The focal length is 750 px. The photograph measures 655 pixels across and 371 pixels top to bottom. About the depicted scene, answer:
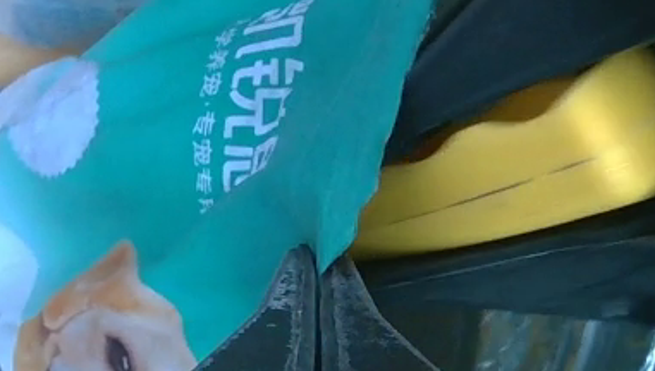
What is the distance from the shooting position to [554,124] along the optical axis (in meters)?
0.117

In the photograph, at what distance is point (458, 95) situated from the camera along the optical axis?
0.428 feet

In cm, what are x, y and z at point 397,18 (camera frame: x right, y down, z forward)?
(1.4, -3.3, 14.6)

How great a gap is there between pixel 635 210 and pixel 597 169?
1.2 cm

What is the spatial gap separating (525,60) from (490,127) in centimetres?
1.5

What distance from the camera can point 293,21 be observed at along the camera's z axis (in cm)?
18.0

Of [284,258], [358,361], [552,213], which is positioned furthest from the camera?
[284,258]

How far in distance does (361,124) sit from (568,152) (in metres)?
0.040

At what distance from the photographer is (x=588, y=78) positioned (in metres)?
0.112

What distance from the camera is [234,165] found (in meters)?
0.178

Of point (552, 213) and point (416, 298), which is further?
point (416, 298)

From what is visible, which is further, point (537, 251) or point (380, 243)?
point (380, 243)

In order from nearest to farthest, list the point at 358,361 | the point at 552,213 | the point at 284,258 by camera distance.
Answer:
the point at 358,361 < the point at 552,213 < the point at 284,258

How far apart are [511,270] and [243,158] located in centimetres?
6.9

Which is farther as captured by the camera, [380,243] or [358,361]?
[380,243]

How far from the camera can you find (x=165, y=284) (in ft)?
0.597

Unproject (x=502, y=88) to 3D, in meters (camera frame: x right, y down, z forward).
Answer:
(0.029, -0.016, 0.123)

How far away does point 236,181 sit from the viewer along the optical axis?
176 millimetres

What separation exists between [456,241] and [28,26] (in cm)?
36.0

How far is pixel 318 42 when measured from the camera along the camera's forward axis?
6.78 inches

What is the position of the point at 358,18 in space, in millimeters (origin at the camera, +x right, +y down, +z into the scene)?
(7, -38, 167)

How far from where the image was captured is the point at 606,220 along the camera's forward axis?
0.410 feet

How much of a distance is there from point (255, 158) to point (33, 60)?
1.134 ft
